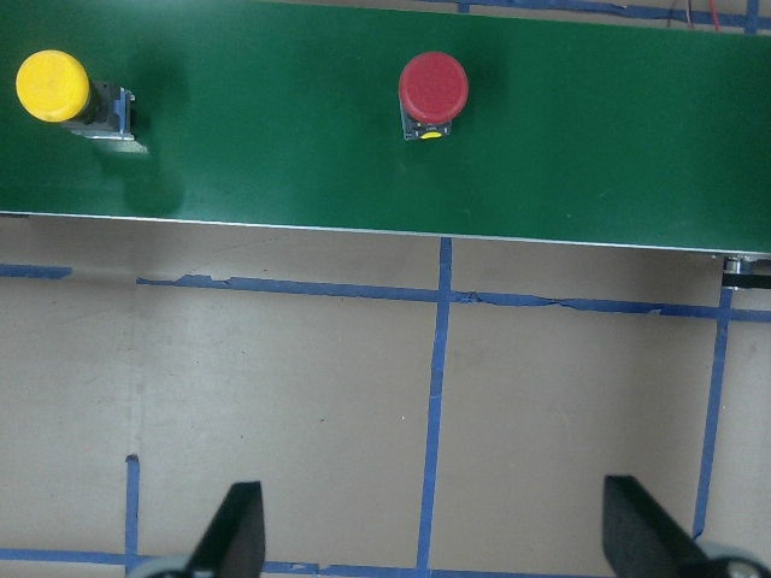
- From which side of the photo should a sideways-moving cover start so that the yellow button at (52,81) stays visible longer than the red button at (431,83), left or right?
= right
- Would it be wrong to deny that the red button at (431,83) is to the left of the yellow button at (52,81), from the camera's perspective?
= no
